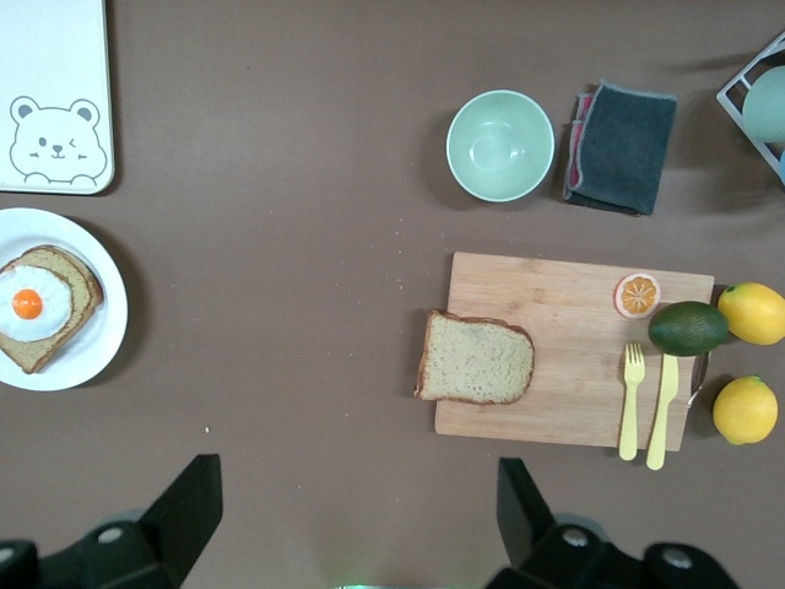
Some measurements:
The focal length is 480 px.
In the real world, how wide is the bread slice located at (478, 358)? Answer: around 13.8 centimetres
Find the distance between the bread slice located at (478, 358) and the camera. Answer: around 58.8 centimetres
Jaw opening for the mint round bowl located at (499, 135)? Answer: around 11.8 centimetres
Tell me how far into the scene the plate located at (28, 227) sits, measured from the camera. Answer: around 56.5 centimetres
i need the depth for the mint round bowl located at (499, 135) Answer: around 55.4 centimetres
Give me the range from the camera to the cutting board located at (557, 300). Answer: around 59.5 centimetres
